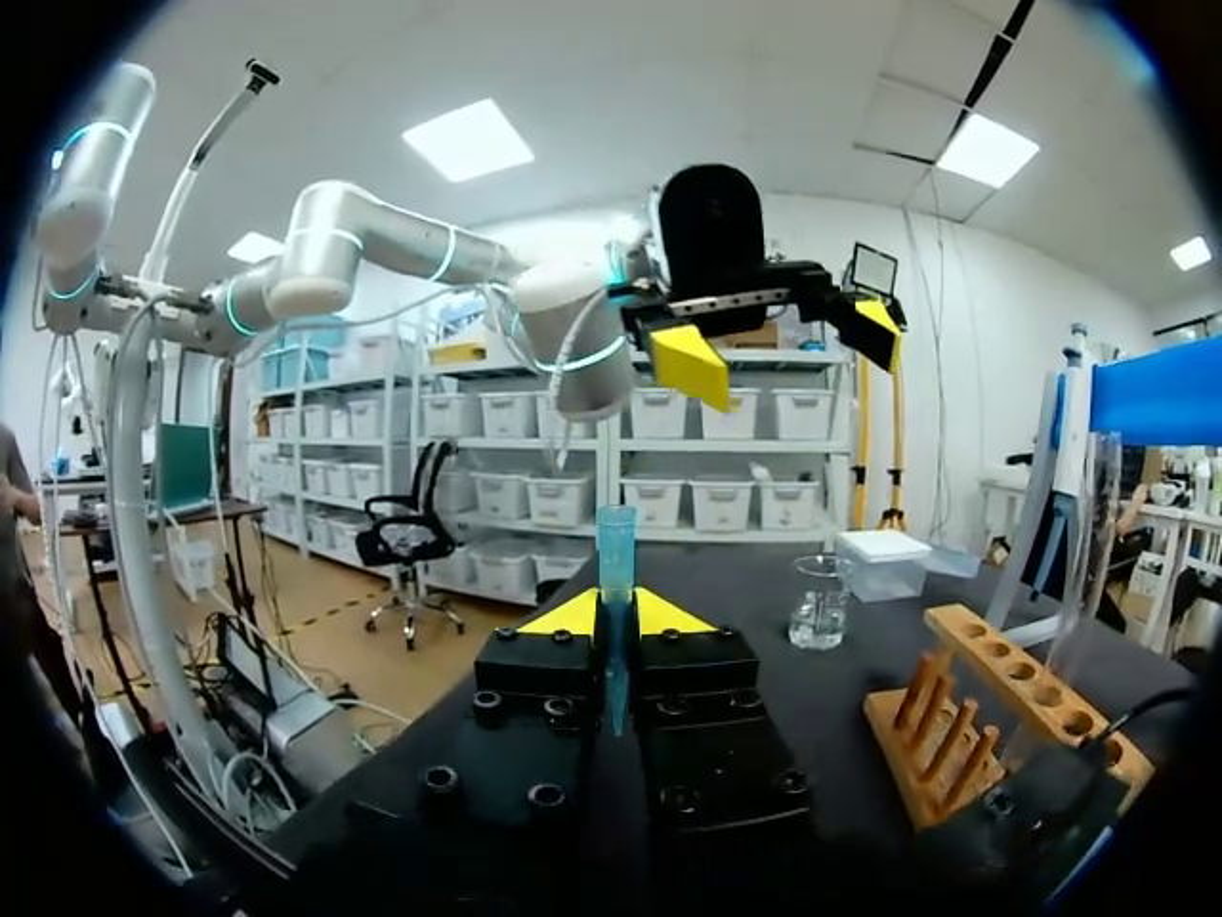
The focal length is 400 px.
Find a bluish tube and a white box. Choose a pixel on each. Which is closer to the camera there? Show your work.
Bluish tube: pixel (613, 543), depth ≈ 11.1 cm
White box: pixel (736, 425), depth ≈ 177.7 cm
Comparison: 11.1 < 177.7
Closer: bluish tube
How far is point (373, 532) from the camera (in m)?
1.517
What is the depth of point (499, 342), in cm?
204.3
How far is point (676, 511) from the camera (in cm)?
183.2
